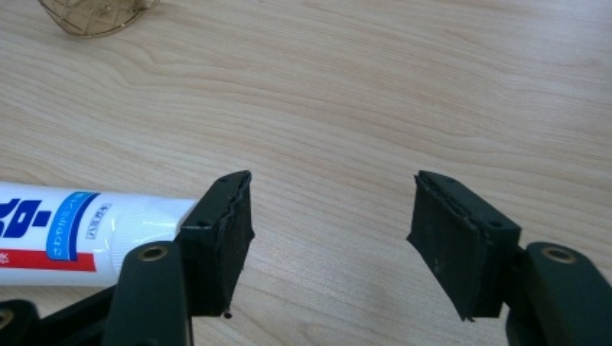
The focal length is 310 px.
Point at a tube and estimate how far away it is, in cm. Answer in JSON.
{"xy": [71, 231], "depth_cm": 12.1}
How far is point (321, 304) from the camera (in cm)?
13.7
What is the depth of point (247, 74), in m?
0.218
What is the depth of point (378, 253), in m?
0.148
